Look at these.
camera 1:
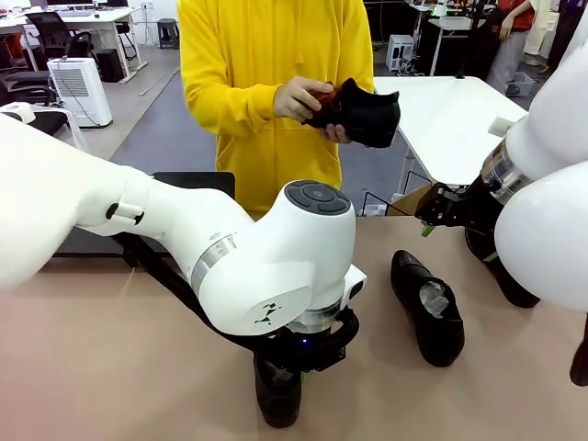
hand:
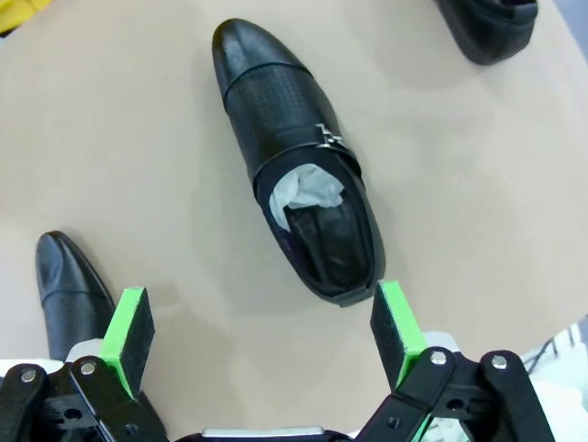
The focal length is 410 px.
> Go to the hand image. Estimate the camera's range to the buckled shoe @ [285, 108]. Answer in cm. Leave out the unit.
32.6
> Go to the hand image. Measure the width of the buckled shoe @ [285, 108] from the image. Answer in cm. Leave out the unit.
7.8
